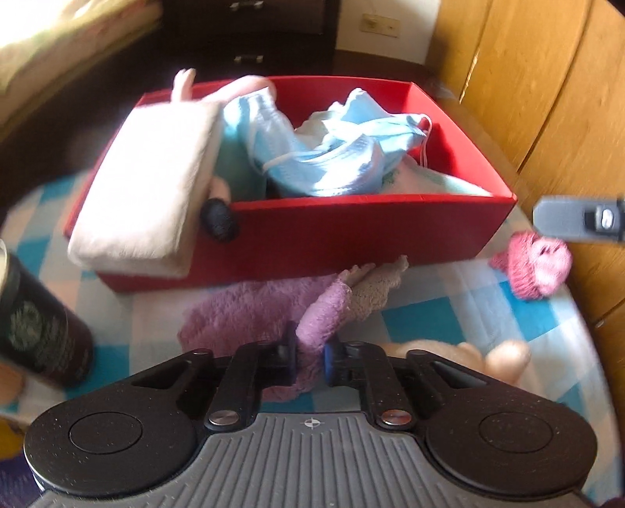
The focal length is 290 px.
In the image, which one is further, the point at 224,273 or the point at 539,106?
the point at 539,106

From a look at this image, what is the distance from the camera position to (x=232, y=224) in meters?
0.113

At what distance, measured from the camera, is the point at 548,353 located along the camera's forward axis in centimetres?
16.9

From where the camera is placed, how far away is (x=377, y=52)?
39.90 inches

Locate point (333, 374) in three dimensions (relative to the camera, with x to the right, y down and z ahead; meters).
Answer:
(0.007, 0.038, 0.095)

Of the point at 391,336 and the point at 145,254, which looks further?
the point at 391,336

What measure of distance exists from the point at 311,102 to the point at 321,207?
0.171 metres

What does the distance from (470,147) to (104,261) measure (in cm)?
24.6

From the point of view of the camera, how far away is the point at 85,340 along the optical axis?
140 mm

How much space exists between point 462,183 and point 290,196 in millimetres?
135

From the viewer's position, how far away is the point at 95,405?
5.4cm

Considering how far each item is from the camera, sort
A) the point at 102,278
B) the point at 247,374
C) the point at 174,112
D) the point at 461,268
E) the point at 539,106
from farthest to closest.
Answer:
the point at 539,106
the point at 461,268
the point at 102,278
the point at 174,112
the point at 247,374

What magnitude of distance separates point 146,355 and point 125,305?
0.041 metres

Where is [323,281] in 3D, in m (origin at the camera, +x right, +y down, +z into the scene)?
(0.007, 0.011, 0.187)

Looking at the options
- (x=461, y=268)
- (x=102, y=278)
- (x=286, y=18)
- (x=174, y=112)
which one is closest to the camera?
(x=174, y=112)

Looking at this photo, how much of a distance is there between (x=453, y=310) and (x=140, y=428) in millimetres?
195

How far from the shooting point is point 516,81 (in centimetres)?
49.6

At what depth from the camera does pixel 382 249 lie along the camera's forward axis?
18.0 cm

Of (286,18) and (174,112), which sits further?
(286,18)

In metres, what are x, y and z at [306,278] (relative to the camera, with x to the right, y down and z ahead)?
(-0.003, 0.010, 0.189)

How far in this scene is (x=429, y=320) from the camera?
7.18 inches

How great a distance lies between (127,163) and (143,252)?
50 millimetres

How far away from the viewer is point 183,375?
0.250 feet
